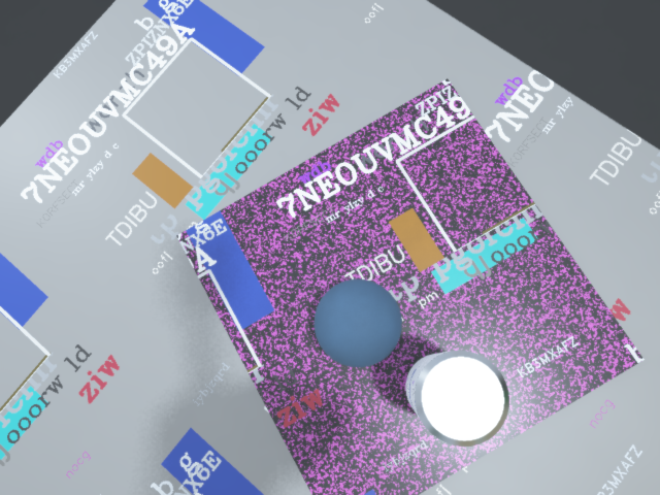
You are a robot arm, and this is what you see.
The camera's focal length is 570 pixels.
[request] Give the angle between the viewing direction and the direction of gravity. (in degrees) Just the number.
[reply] 13
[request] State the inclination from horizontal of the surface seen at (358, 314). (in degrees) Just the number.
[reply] 8
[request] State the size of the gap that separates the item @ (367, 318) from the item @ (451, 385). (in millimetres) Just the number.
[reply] 20
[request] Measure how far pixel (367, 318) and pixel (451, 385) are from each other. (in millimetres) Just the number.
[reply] 94
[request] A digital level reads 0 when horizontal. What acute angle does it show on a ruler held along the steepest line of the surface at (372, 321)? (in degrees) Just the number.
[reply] 21
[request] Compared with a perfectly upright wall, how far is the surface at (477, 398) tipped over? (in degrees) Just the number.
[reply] 90
